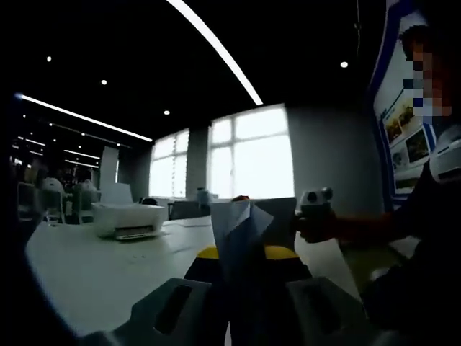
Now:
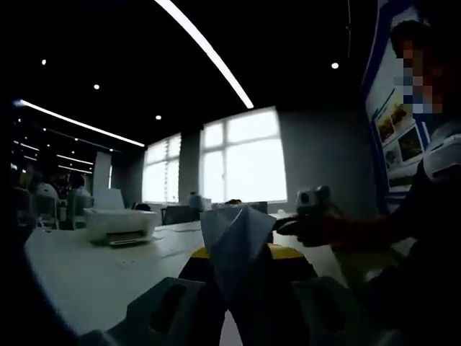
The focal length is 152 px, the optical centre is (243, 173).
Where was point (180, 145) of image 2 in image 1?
[188, 141]
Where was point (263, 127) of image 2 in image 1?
[272, 124]
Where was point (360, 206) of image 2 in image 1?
[366, 206]
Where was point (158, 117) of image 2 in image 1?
[167, 112]
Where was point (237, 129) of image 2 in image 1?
[245, 125]
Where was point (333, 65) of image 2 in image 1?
[341, 64]
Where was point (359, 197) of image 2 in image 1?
[366, 197]
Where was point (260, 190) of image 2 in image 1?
[268, 187]
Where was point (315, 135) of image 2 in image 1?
[324, 133]
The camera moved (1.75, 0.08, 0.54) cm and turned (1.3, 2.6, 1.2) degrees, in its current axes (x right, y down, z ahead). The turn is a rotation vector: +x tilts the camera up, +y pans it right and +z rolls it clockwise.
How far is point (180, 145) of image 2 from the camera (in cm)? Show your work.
In image 1: (188, 141)
Lens distortion: too large to triangulate
Depth: about 343.7 cm
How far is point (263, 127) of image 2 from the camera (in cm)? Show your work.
In image 1: (272, 124)
Lens distortion: small
Corrected for the turn = (272, 124) rotated by (-1.3, -2.6, -1.2) degrees = (264, 128)
Parallax in x = 264 - 263 = 1 px, too small to triangulate
Depth: about 282.6 cm
